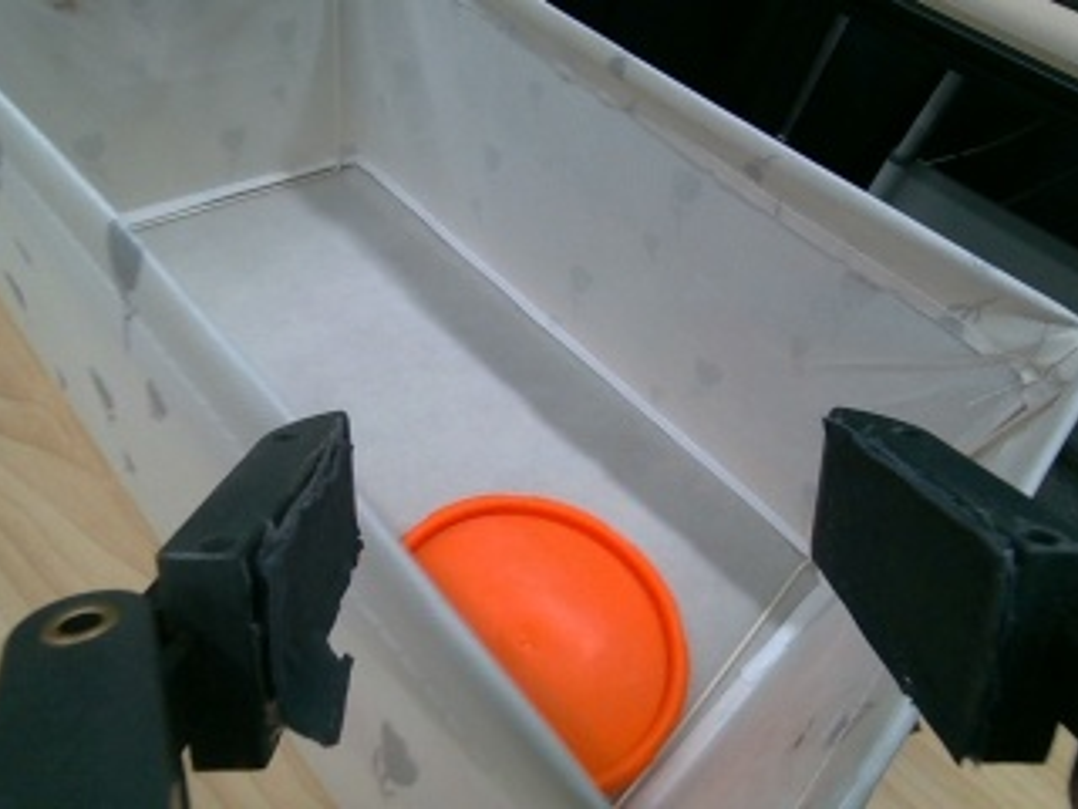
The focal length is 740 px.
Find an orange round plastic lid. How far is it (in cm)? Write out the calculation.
Location: (554, 625)
Endpoints: (480, 496), (668, 729)
Apparent span = √((668 - 480)² + (729 - 496)²) = 299 px
Actual span ≈ 14.3 cm
Distance = focal length × actual span / apparent span = 740 × 14.3 / 299 = 35.4 cm
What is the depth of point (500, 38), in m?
0.429
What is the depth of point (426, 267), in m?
0.511
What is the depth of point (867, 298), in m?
0.347
